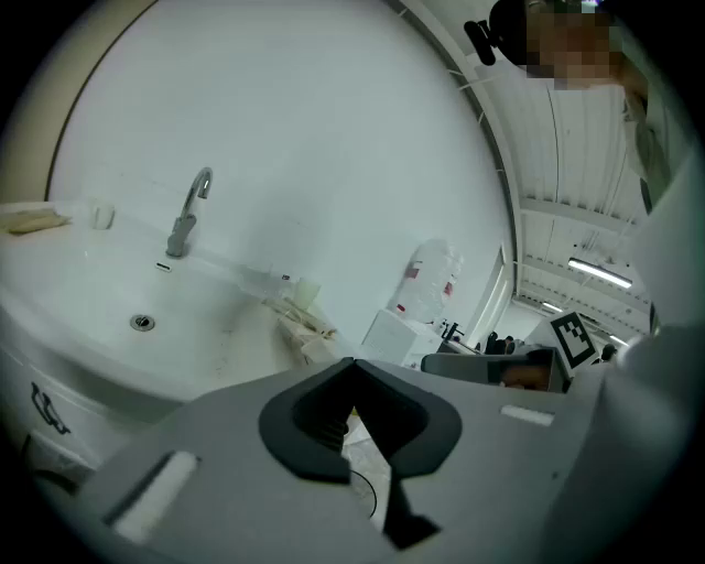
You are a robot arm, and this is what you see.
Let me know the depth of the spot at pixel (258, 150). Give it in centimeters. Digits only. -> 41.1
The spot at pixel (218, 290) and the spot at pixel (502, 343): distance, in centimeters? Digits only. -> 494.1
Given the spot at pixel (478, 284) and the spot at pixel (278, 142), return the one farther from the camera. -> spot at pixel (478, 284)
